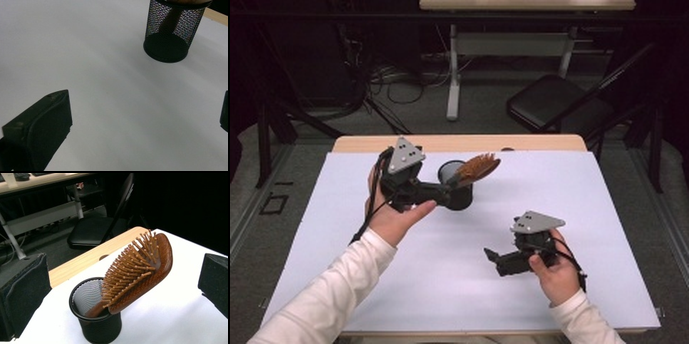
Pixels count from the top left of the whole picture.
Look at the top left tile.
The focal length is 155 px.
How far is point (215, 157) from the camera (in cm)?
17.3
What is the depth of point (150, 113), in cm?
20.4
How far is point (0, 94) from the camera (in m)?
0.213
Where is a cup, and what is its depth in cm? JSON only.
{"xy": [172, 32], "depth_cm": 22.6}
